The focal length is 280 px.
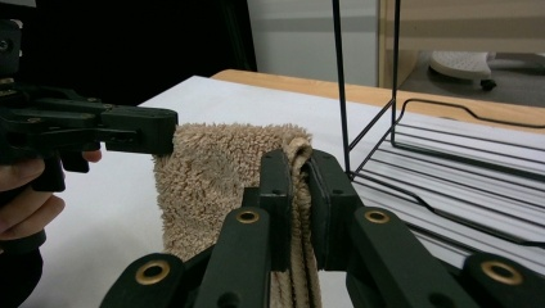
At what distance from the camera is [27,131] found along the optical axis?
0.450 ft

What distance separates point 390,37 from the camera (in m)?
1.340

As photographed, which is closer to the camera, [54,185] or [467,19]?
[54,185]

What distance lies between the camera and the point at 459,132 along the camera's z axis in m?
0.327

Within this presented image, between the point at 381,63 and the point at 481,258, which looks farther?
the point at 381,63

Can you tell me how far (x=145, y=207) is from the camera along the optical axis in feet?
1.094

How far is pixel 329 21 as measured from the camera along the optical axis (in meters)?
1.402

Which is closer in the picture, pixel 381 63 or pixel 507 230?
pixel 507 230

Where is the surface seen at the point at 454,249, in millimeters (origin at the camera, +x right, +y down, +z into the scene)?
(144, 75, 218)

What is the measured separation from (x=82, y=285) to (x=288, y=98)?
0.383 meters

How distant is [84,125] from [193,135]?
0.189 feet

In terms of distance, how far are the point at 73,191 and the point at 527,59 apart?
7.379ft

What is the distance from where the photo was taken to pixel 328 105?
0.441m

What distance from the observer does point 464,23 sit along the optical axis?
3.728ft

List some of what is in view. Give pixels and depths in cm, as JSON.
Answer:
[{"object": "towel", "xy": [212, 179], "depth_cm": 15.1}, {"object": "rack", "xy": [450, 173], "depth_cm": 28.0}]

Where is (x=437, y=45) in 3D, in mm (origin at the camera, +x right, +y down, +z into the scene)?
(746, -491, 1241)

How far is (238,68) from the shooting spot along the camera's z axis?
5.303 feet

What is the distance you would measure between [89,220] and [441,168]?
0.404 meters
